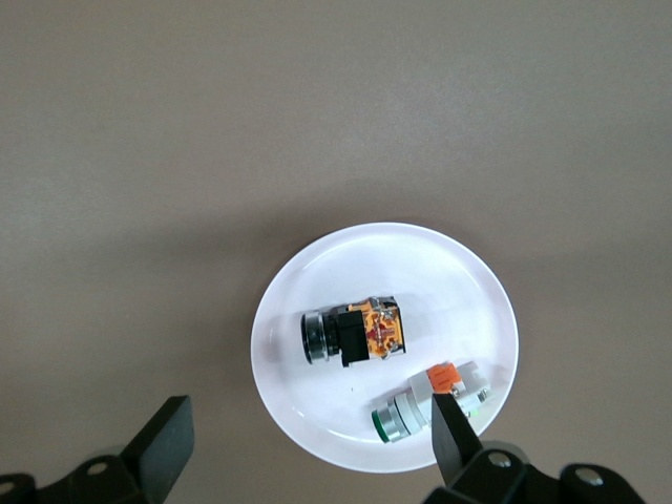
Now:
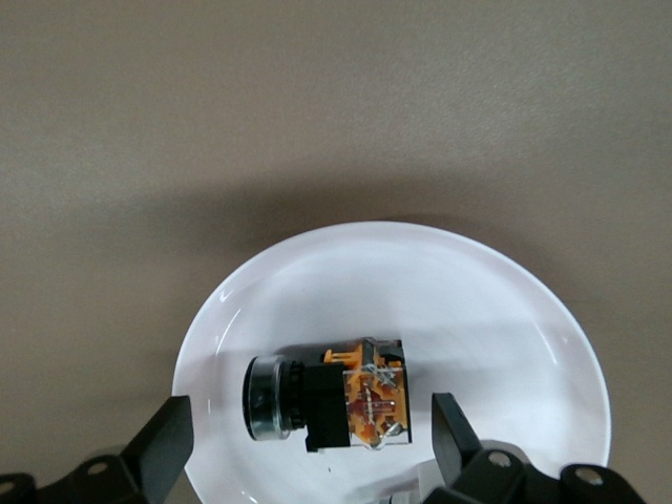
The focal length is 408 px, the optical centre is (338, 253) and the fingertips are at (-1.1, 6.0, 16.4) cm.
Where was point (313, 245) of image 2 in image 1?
[333, 241]
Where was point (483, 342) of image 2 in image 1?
[442, 292]
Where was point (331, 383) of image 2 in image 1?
[355, 321]
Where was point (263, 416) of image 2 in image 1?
[316, 346]
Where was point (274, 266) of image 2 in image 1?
[309, 257]
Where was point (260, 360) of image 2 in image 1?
[308, 315]
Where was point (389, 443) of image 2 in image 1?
[392, 355]
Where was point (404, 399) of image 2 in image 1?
[399, 326]
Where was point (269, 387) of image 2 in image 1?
[318, 328]
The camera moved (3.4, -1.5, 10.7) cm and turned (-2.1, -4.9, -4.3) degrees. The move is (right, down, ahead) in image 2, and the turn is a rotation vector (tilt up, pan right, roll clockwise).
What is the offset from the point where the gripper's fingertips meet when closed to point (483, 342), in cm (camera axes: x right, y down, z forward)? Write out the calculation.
Same point in image 1: (442, 292)
Lens distortion: small
With the camera's turn undone = (442, 292) rotated by (2.1, 4.9, 4.3) degrees = (477, 287)
Parallax in y = 287 - 342 = -55 px
Pixels from centre = 287 - 253 = 34 px
Depth = (focal length * move down - pixels from centre * move ahead) / parallax = (408 * (-1.5) - 34 * 10.7) / (-55) = (-612 - 363.8) / (-55) = -975.8 / (-55) = 17.7 cm
Right of the camera = (x - centre x) * depth / focal length = (483 - 338) * 17.7 / 408 = 6.3 cm
Down from the camera = (y - centre y) * depth / focal length = (342 - 253) * 17.7 / 408 = 3.9 cm
From the fingertips = (right, down, depth) - fingertips = (6.3, 3.9, 17.7) - (-1.1, 6.0, 16.4) = (7.4, -2.1, 1.3) cm
Would the fingertips close on that exact spot? no
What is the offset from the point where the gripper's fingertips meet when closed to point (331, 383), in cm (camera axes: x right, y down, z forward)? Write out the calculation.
Same point in image 1: (355, 321)
Lens distortion: small
With the camera's turn undone = (355, 321) rotated by (2.1, 4.9, 4.3) degrees = (385, 309)
Parallax in y = 309 - 383 = -74 px
Pixels from centre = 309 - 253 = 56 px
Depth = (focal length * move down - pixels from centre * move ahead) / parallax = (408 * (-1.5) - 56 * 10.7) / (-74) = (-612 - 599.2) / (-74) = -1211.2 / (-74) = 16.4 cm
Right of the camera = (x - centre x) * depth / focal length = (331 - 338) * 16.4 / 408 = -0.3 cm
Down from the camera = (y - centre y) * depth / focal length = (383 - 253) * 16.4 / 408 = 5.2 cm
From the fingertips = (right, down, depth) - fingertips = (-0.3, 5.2, 16.4) - (-1.1, 6.0, 16.4) = (0.8, -0.8, 0.0) cm
Would the fingertips close on that exact spot? yes
